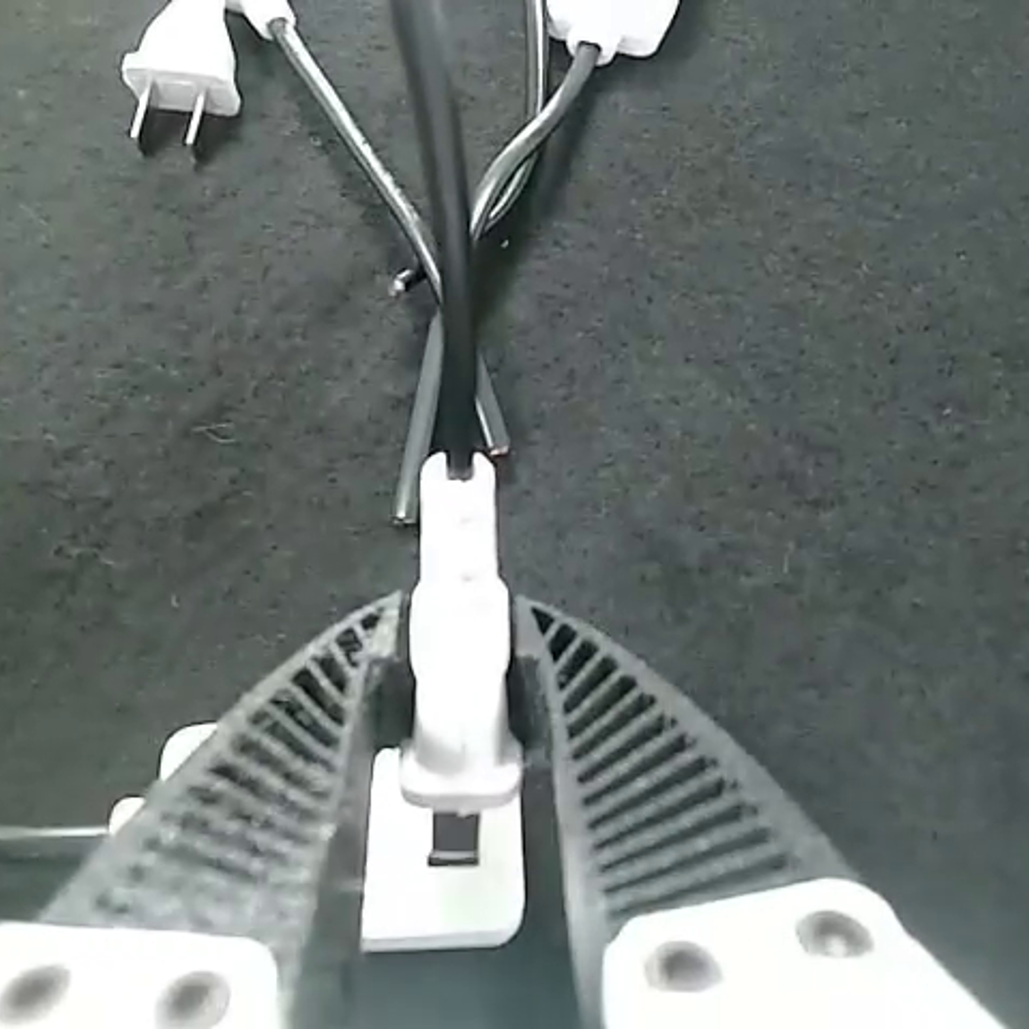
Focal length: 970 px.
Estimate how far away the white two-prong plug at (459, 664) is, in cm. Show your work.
Actual span ≈ 4.2 cm
Endpoints: (459, 479), (459, 813)
Apparent span = 813 − 479 = 334 px
Depth = focal length × actual span ÷ apparent span = 970 × 4.2 ÷ 334 = 12.2 cm
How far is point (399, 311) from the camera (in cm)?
19.7
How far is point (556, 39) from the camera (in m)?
0.24
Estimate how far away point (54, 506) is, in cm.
17.5
